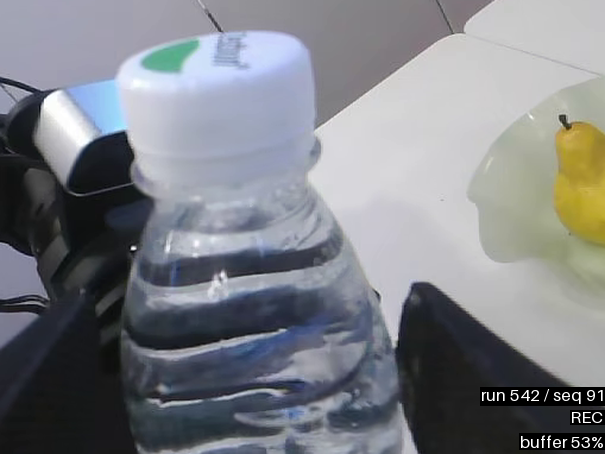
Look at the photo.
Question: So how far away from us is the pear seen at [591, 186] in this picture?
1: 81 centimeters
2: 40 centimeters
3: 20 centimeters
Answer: 2: 40 centimeters

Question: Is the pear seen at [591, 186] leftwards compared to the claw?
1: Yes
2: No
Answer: 2: No

